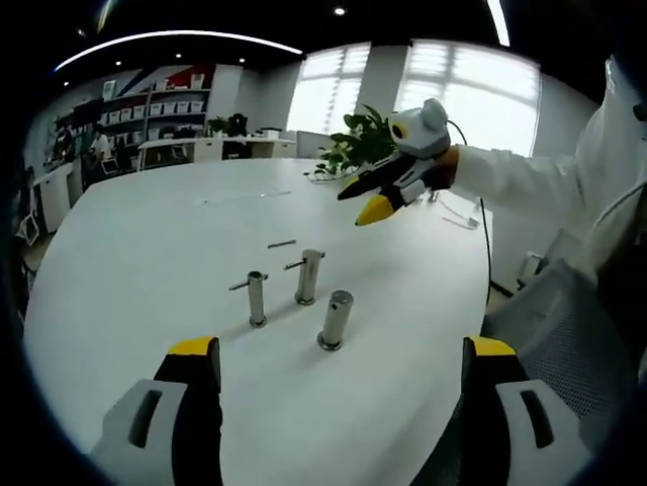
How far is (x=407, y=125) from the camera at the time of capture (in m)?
0.235

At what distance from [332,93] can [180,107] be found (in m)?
3.464

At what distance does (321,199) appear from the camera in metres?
0.606

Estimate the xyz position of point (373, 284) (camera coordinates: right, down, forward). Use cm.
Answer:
(5.3, 5.5, 31.0)

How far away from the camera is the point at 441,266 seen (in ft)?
1.322

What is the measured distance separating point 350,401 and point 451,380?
0.118m

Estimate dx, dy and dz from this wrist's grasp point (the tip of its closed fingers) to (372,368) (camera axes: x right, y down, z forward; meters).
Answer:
(0.031, 0.062, 0.070)

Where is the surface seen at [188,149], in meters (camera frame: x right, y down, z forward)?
(-2.506, -1.637, 2.675)

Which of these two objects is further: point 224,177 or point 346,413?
point 224,177

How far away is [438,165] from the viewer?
0.255 meters

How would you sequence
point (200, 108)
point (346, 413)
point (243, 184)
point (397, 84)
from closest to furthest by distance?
point (346, 413), point (243, 184), point (397, 84), point (200, 108)

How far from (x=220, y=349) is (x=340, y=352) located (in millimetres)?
118

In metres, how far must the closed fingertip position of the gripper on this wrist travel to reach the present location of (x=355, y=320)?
0.128

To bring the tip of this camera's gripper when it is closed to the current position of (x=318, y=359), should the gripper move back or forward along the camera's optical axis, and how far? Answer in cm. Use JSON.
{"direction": "forward", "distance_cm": 6.8}

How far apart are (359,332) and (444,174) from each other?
242mm

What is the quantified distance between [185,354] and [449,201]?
1368 millimetres

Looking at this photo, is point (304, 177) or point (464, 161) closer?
point (464, 161)

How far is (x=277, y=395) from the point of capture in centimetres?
14.1

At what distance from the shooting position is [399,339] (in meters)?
0.224

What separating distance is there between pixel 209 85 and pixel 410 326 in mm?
5746

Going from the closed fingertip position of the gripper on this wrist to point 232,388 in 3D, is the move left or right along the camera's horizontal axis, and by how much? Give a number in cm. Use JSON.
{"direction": "left", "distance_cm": 9.2}

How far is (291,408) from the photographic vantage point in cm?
13.4

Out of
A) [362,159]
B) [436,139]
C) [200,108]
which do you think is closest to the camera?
[436,139]

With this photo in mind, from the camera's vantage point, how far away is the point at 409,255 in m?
0.416

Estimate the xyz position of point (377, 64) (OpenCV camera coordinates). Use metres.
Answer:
(0.577, -2.618, 2.197)

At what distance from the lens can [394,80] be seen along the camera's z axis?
2129mm
